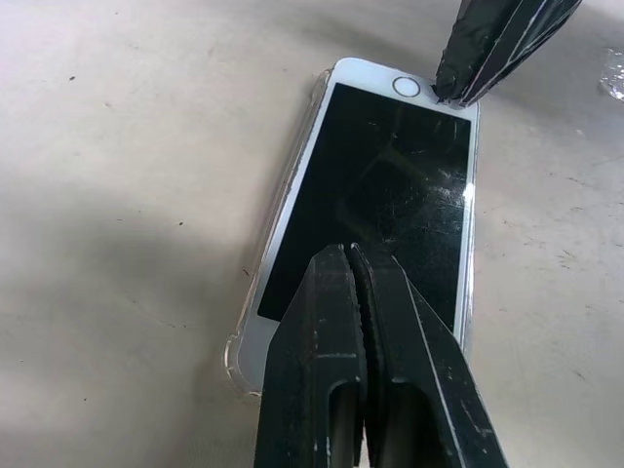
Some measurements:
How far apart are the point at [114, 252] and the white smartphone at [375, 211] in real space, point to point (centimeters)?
7.7cm
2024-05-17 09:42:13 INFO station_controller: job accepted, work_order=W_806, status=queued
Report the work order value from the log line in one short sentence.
The work order is W_806.
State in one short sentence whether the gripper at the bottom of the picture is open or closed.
The gripper is closed.
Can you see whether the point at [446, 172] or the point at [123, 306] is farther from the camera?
the point at [446, 172]
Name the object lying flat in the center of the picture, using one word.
Smartphone
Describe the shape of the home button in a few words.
Small and round
